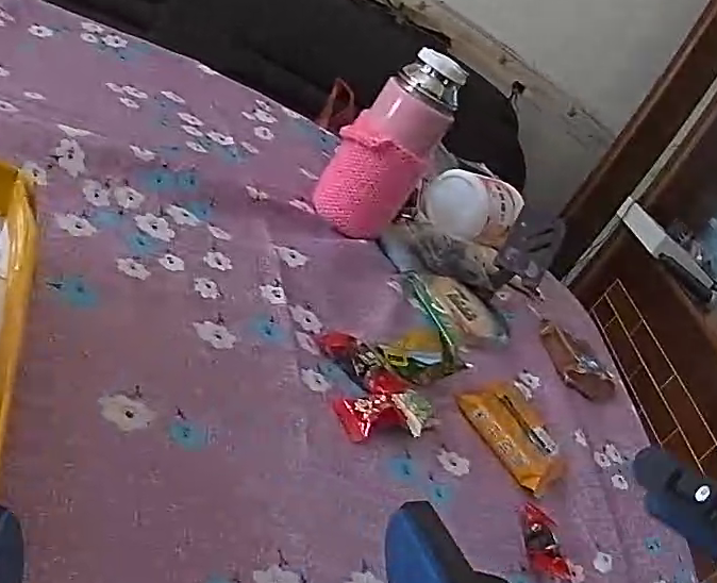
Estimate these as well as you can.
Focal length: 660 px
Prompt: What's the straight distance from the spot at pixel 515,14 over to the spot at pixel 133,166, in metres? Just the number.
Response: 1.676

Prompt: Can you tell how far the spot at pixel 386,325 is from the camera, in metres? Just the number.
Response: 0.511

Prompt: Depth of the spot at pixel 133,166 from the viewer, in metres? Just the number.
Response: 0.444

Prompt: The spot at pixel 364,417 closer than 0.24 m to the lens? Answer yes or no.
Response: no

